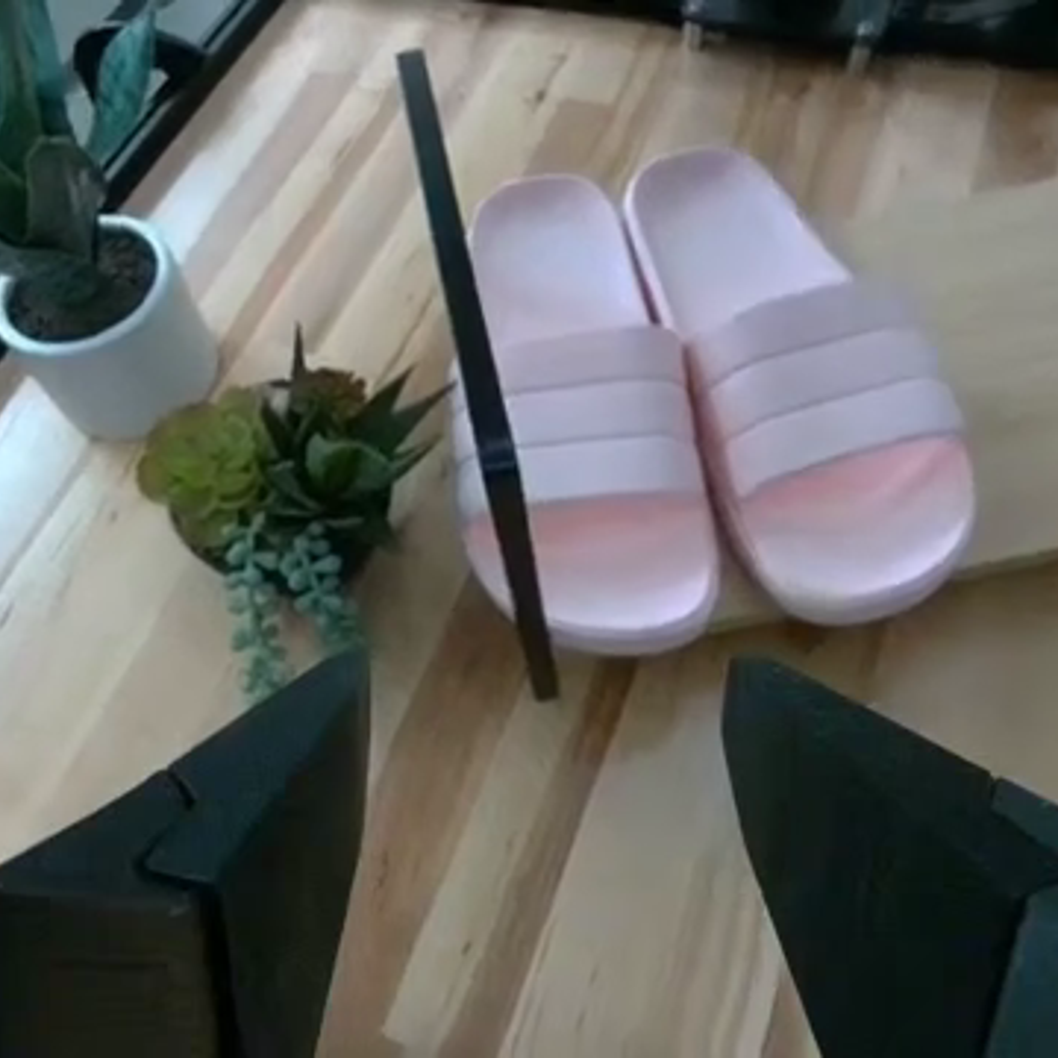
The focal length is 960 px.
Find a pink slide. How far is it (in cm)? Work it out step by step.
Position in the image: (830, 412)
Opposite edges: (697, 412), (924, 338)
Size in the image = √((924 - 697)² + (412 - 338)²) = 239 px
True size ≈ 9.3 cm
Depth = focal length × true size / size in the image = 960 × 9.3 / 239 = 37.4 cm
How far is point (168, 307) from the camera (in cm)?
48.4
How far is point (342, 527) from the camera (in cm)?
39.7
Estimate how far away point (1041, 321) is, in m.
0.44
